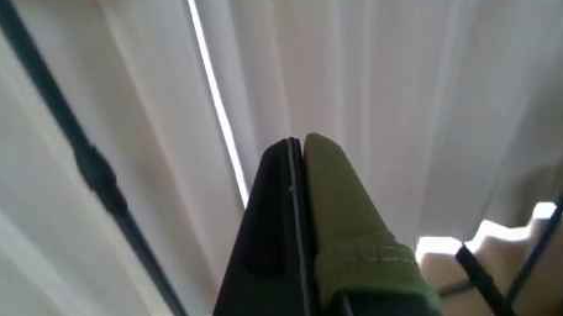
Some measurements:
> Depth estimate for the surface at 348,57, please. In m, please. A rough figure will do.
0.64
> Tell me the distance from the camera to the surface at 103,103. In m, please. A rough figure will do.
0.59
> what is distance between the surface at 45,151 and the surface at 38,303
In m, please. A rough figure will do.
0.49
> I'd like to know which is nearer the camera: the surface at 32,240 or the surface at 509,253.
surface at 32,240
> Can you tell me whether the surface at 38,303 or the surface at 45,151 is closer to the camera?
surface at 45,151
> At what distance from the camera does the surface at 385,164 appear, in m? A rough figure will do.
0.87
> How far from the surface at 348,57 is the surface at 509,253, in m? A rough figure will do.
0.89
